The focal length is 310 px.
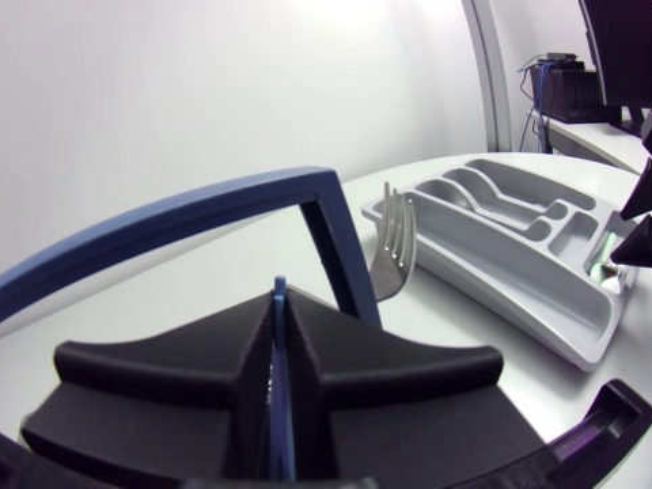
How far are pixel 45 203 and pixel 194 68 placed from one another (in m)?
0.39

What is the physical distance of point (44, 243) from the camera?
40.3 cm

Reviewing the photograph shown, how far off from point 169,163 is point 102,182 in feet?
0.44

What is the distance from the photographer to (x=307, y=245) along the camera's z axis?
1.611 feet

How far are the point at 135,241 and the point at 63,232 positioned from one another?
22.29 inches

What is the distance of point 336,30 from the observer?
1.973ft

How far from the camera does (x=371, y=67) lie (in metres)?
0.69

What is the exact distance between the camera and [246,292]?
1.347 feet

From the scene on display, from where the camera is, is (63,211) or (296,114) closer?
(63,211)

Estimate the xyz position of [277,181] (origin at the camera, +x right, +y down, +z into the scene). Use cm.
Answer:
(-1.3, -1.8, 8.4)

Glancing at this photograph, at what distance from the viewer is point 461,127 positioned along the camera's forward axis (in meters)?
0.94

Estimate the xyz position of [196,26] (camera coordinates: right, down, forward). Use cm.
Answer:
(-23.3, -41.6, 44.0)

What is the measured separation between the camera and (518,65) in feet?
3.79

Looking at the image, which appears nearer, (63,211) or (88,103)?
(88,103)

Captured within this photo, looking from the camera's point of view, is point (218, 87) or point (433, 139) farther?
point (433, 139)

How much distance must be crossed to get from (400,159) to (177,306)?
684mm

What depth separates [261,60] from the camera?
537 mm
